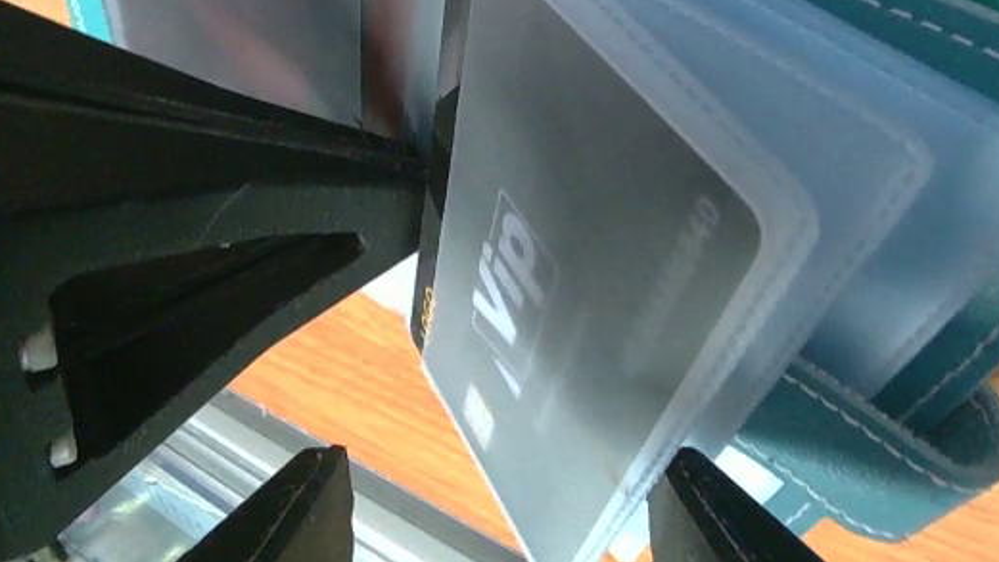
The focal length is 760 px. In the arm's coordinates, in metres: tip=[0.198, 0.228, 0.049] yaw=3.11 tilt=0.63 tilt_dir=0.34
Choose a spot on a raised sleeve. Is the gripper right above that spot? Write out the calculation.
Raised sleeve: pixel (616, 284)
Where the gripper would land: (546, 426)
Offset right in the image: about 0.008 m
Offset up in the image: about 0.030 m
Image right, in the arm's axes = (cos(yaw), sin(yaw)) = (cos(3.11), sin(3.11)) = (-1.000, 0.032)
Image up, in the arm's axes = (-sin(yaw), cos(yaw)) = (-0.032, -1.000)
Move = offset right * image right + offset up * image up = 0.008 * (-1.000, 0.032) + 0.030 * (-0.032, -1.000) = (-0.009, -0.030) m
New position = tip + move = (0.198, 0.228) + (-0.009, -0.030) = (0.189, 0.198) m
Length of the move = sqrt((-0.009)^2 + (-0.030)^2) = 0.031 m
Lined up (within 0.02 m)? 0.031 >= 0.02, so no
